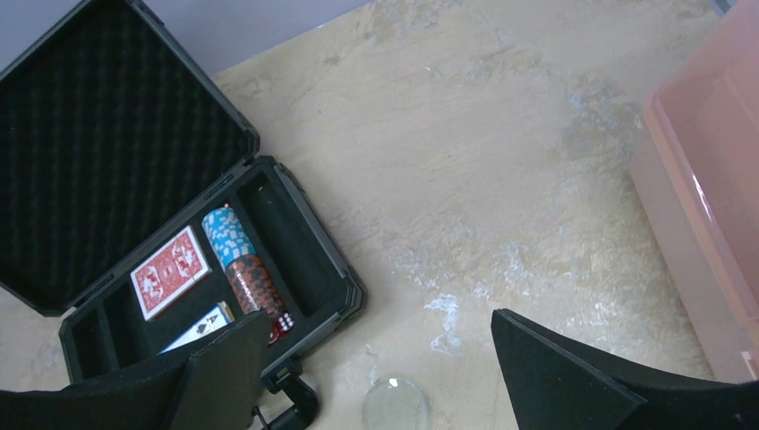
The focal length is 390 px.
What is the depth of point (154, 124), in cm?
42.9
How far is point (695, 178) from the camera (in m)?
0.24
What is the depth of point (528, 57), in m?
0.43
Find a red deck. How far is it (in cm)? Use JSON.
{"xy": [170, 270], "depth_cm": 42.4}
